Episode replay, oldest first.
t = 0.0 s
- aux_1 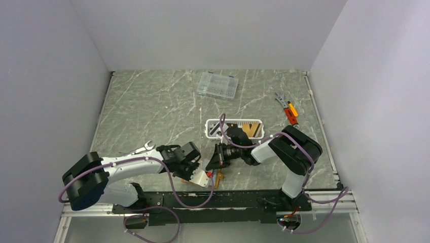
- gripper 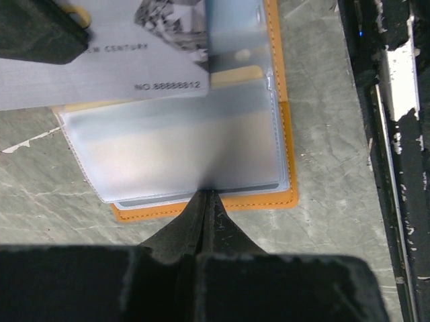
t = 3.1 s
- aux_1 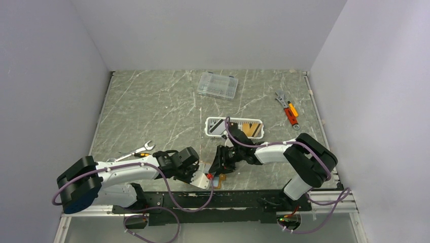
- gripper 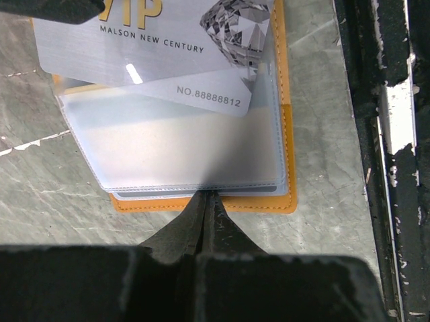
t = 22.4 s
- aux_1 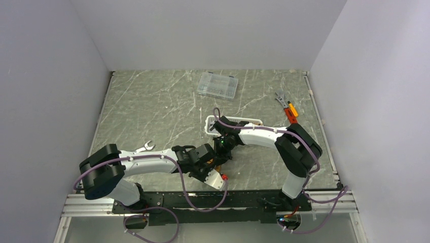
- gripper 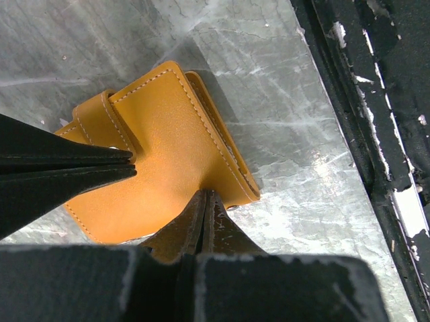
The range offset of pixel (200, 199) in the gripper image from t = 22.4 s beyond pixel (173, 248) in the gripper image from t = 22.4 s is 2 inches.
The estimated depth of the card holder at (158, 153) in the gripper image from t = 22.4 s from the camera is 6 inches.
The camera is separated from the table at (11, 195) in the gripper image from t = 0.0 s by 8 inches.
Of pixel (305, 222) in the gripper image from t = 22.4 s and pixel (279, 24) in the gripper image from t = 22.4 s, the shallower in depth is pixel (279, 24) in the gripper image from t = 22.4 s.
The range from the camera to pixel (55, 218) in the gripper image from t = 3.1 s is 8 inches.
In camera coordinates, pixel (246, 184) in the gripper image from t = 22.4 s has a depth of 6 inches.
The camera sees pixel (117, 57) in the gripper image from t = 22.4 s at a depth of 6 inches.
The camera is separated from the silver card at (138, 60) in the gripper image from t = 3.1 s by 4 inches.
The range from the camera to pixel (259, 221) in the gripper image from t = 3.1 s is 6 inches.
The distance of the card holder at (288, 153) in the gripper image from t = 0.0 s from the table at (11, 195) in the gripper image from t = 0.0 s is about 7 inches.
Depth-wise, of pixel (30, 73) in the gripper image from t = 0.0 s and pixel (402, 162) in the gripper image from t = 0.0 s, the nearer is pixel (30, 73) in the gripper image from t = 0.0 s.
